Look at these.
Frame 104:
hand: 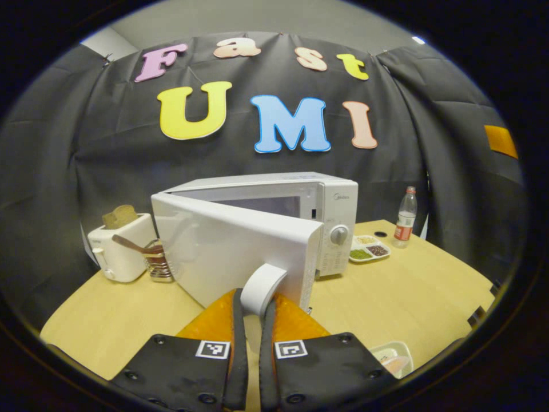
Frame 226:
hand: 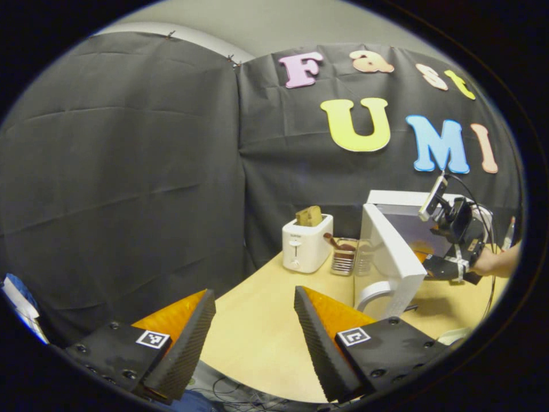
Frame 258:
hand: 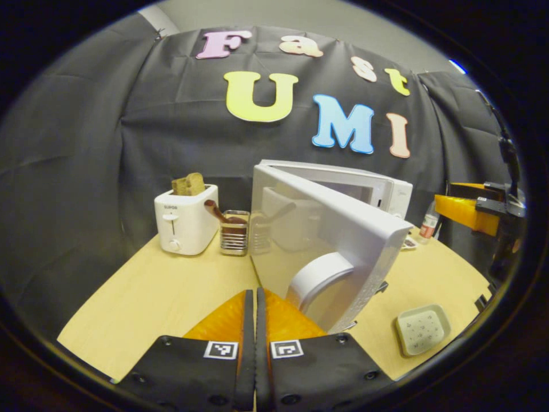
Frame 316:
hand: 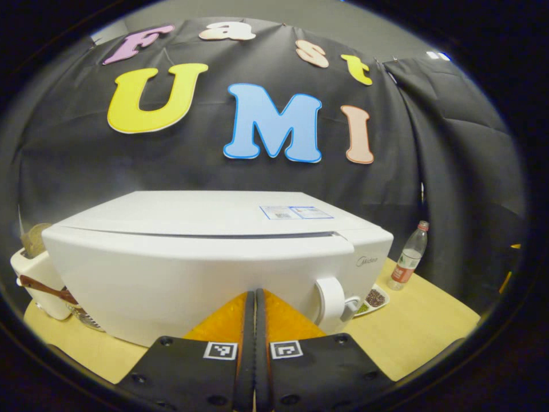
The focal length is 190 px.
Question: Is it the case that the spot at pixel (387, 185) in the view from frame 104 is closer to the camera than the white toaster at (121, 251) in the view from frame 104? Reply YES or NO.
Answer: NO

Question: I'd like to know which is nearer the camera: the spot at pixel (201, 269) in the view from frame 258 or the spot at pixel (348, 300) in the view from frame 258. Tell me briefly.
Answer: The closer one is the spot at pixel (348, 300) in the view from frame 258.

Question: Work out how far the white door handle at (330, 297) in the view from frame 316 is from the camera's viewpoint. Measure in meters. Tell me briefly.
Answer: Looks like 0.135 m.

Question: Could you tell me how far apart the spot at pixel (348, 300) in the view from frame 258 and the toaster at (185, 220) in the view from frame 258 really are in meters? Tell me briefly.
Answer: 0.418 m or so.

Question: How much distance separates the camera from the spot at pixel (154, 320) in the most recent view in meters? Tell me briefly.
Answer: It's roughly 0.127 m from the lens.

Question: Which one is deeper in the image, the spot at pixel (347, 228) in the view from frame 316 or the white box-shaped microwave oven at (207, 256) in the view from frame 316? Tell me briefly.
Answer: The spot at pixel (347, 228) in the view from frame 316 lies farther out.

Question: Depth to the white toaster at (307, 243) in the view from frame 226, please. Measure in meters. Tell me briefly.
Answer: I'd estimate 0.575 m.

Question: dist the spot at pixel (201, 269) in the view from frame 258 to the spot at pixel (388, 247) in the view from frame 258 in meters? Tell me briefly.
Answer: They're about 0.438 m apart.

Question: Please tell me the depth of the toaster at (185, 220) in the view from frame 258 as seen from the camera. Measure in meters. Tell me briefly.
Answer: The depth is 0.422 m.

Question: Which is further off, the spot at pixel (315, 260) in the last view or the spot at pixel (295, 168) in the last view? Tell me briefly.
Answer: That's the spot at pixel (295, 168) in the last view.

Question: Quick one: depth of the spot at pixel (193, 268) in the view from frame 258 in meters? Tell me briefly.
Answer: I'd estimate 0.413 m.

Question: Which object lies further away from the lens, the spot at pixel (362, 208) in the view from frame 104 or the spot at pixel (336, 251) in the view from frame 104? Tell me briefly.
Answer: Probably the spot at pixel (362, 208) in the view from frame 104.

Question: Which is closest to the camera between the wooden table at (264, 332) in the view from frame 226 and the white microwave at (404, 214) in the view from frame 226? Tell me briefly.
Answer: The wooden table, it seems.

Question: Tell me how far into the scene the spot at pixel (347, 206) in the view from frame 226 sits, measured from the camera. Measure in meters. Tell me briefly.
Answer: Maybe 0.880 m.

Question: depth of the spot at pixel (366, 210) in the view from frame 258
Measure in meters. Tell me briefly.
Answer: 0.133 m or so.

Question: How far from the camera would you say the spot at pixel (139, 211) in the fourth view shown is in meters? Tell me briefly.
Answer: Somewhere near 0.195 m.

